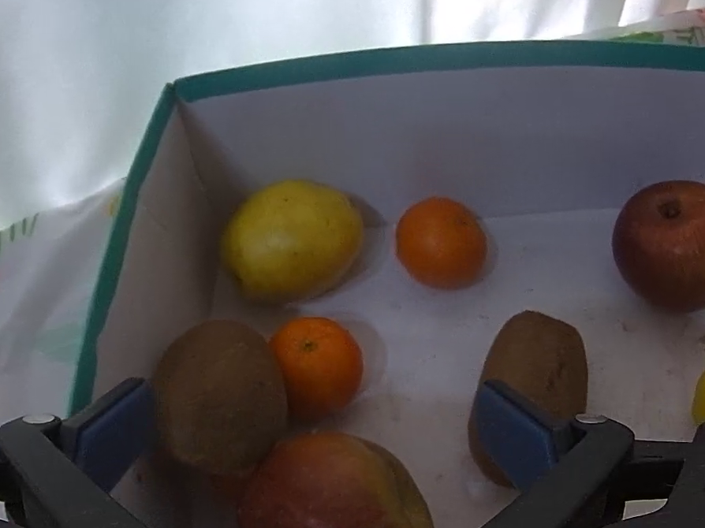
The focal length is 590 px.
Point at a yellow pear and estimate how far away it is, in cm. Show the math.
Position in the image: (290, 242)
Opposite edges: (237, 282), (349, 198)
Apparent span = √((349 - 237)² + (282 - 198)²) = 140 px
Actual span ≈ 6.4 cm
Distance = focal length · actual span / apparent span = 590 · 6.4 / 140 = 27.0 cm
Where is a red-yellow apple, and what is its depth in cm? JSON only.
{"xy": [333, 489], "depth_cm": 16.4}
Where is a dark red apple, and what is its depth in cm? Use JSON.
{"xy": [680, 245], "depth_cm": 22.4}
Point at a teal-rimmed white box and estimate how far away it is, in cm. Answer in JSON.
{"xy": [468, 55], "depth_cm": 23.7}
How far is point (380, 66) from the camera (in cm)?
24.2
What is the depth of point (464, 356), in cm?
25.9
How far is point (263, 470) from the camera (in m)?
0.18
